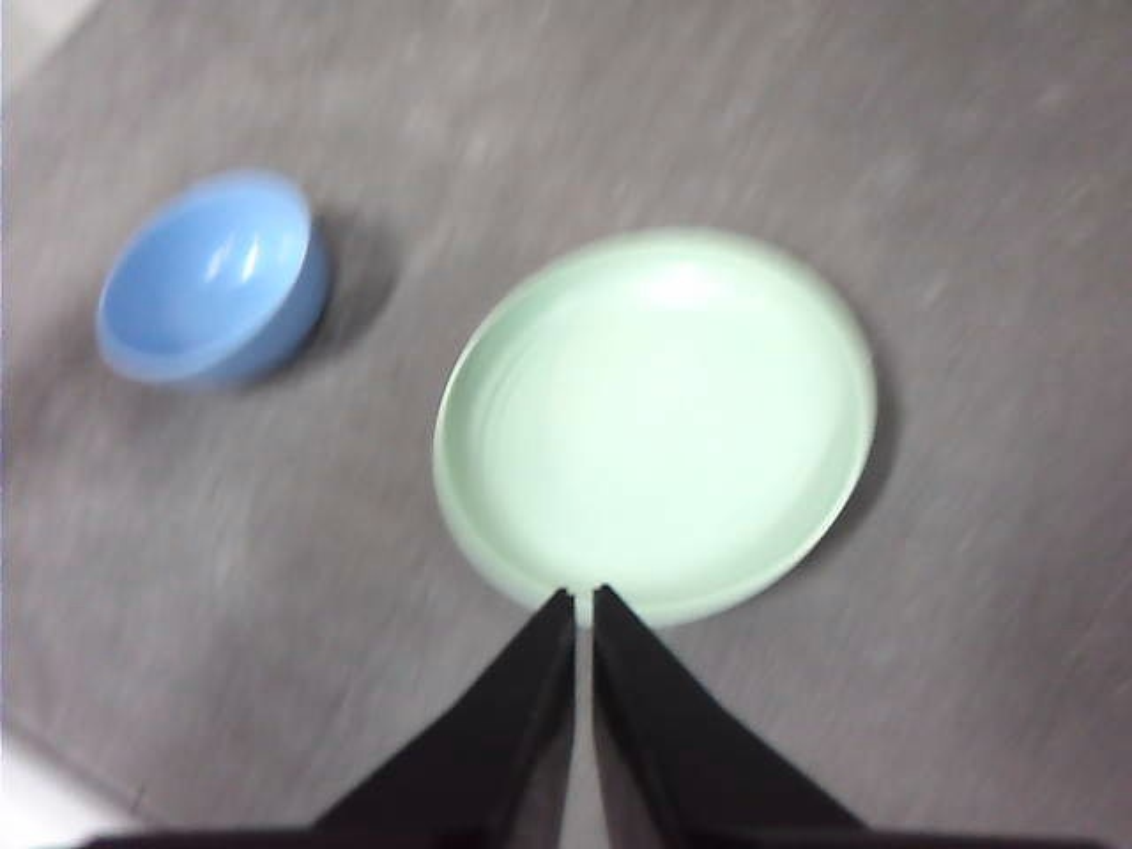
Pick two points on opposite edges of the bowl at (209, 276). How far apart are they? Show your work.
Physical size ≈ 13.4 cm
Edge pixels: (107, 278), (329, 278)
Size in the image = 329 - 107 = 222 px
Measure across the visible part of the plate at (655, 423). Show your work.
Physical size ≈ 19.8 cm
Edge pixels: (442, 396), (868, 453)
Size in the image = √((868 - 442)² + (453 - 396)²) = 430 px
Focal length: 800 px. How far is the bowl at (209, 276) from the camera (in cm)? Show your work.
Depth = focal length · physical size / size in the image = 800 · 13.4 / 222 = 48.3 cm
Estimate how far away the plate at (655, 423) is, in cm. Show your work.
Depth = focal length · physical size / size in the image = 800 · 19.8 / 430 = 36.8 cm
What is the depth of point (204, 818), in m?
0.357
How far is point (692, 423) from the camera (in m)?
0.375
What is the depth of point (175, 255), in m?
0.497
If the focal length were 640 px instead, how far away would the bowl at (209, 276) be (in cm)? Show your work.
Depth = focal length · physical size / size in the image = 640 · 13.4 / 222 = 38.6 cm
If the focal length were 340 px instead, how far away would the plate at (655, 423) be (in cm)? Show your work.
Depth = focal length · physical size / size in the image = 340 · 19.8 / 430 = 15.7 cm
